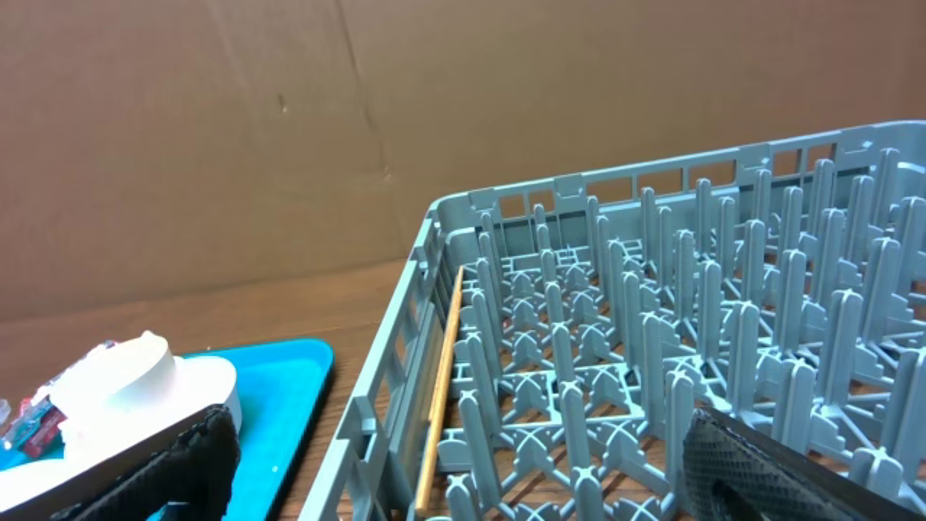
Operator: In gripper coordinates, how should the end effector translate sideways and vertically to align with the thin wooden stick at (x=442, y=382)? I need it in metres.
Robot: 0.014 m left, 0.162 m down
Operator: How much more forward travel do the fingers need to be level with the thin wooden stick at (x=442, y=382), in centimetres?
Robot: 21.3 cm
